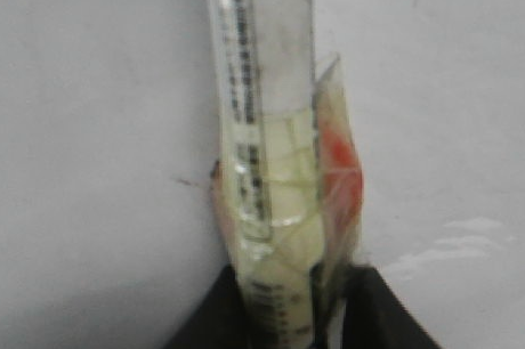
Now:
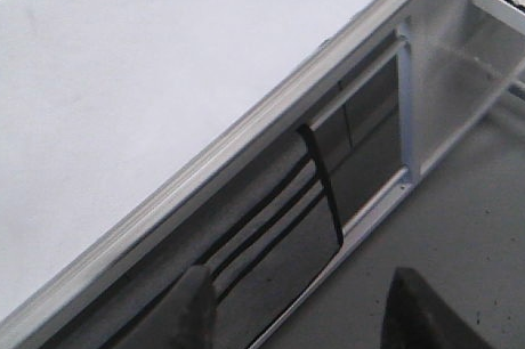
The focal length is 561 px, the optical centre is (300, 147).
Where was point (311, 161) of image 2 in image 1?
out of view
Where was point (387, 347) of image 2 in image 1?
on the gripper
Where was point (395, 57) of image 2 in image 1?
out of view
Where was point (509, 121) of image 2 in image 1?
out of view
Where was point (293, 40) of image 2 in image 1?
out of view
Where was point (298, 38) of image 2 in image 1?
out of view
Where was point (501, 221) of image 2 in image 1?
out of view
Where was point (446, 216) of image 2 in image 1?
out of view
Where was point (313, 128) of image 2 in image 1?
out of view
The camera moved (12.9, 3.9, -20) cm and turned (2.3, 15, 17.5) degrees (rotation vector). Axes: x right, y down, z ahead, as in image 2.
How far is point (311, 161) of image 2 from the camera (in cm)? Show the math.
Same point in image 1: out of view, so can't triangulate
Depth ≈ 53.0 cm
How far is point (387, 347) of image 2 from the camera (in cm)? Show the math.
Same point in image 1: it moves with the camera, so can't triangulate
Depth ≈ 10.9 cm
